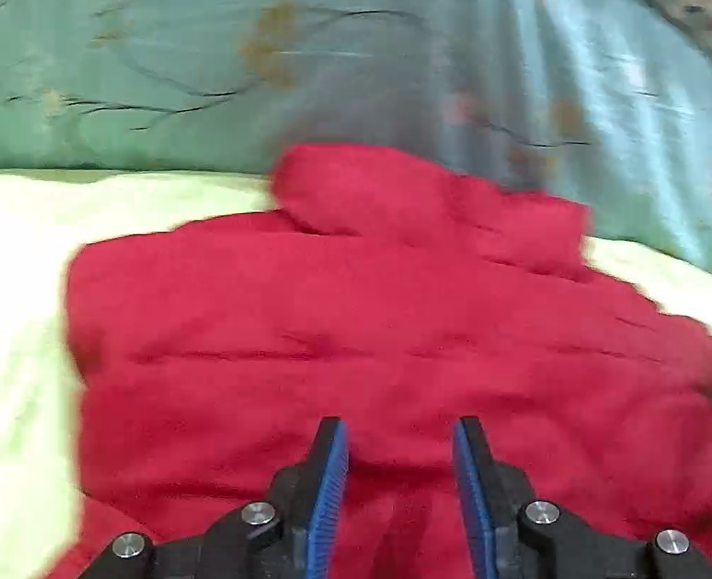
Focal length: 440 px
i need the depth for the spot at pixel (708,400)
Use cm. 20.4 cm
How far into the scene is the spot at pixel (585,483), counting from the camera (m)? 0.160 m
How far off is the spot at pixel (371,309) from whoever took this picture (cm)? 19.8 cm
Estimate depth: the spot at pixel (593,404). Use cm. 18.2 cm
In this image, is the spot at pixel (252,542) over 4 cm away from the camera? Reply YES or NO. YES
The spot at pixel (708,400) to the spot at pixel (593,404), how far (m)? 0.110 m
